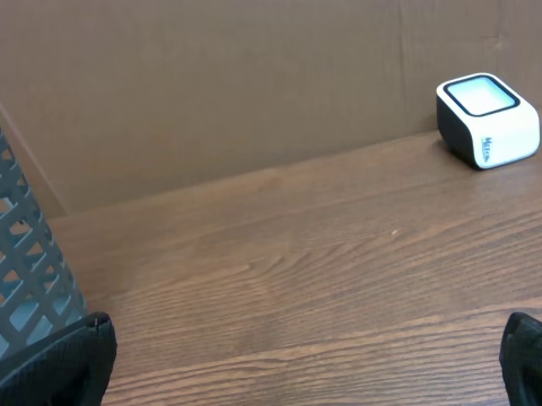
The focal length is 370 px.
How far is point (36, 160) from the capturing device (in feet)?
2.092

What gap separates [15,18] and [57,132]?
0.533ft

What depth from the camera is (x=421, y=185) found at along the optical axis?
0.449m

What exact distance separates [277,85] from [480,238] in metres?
0.361

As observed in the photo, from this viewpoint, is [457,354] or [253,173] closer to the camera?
[457,354]

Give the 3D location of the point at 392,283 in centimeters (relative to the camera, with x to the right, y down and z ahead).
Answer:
(11.0, 7.3, 32.4)

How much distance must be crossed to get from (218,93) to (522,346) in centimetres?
54.9

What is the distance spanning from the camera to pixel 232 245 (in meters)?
0.452

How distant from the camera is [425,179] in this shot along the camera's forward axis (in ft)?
1.508

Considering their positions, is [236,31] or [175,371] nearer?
[175,371]

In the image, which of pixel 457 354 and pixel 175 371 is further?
pixel 175 371

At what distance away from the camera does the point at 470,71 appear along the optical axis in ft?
1.747

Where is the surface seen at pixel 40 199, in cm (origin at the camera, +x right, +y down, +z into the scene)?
(-40.1, -0.7, 67.3)

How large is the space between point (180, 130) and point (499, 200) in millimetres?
465

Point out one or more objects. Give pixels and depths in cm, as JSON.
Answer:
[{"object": "scanner", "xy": [488, 118], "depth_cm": 42.3}]

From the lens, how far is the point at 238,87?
561mm

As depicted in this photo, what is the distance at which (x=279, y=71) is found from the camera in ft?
1.793

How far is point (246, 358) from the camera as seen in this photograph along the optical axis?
0.988ft
